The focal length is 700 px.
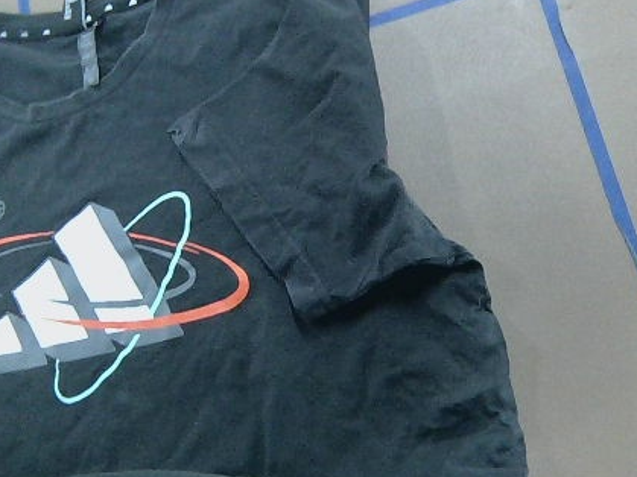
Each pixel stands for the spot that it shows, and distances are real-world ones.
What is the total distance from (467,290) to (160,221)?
22.3cm

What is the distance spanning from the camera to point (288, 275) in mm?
475

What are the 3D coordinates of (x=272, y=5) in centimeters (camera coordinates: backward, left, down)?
(-53.3, 3.4, -17.3)

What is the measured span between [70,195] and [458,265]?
0.293 m

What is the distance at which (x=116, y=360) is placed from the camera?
0.486m

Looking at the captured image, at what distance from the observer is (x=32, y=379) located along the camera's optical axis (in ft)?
1.631

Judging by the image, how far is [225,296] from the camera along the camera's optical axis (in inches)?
18.94

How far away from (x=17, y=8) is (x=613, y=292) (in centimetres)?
51.9

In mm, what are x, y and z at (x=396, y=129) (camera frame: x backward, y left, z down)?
(-491, -54, -75)

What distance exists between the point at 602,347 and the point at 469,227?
11.1 cm

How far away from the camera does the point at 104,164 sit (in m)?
0.535

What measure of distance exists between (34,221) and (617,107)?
422mm

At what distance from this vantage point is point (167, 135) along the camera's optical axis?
530 mm

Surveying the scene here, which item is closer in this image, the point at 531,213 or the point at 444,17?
the point at 531,213

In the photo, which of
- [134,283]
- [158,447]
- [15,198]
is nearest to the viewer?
[158,447]

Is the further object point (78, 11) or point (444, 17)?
point (78, 11)

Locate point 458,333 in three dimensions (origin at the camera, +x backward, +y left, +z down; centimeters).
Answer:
(-43.4, -8.7, 5.9)

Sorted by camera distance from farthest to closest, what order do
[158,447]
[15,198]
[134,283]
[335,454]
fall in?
[15,198]
[134,283]
[158,447]
[335,454]

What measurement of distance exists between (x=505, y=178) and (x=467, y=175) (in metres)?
0.025

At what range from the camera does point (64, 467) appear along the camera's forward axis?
0.472 m

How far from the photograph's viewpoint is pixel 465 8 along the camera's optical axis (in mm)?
505

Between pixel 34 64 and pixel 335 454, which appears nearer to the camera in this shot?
pixel 335 454

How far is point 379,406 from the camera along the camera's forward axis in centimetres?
43.4
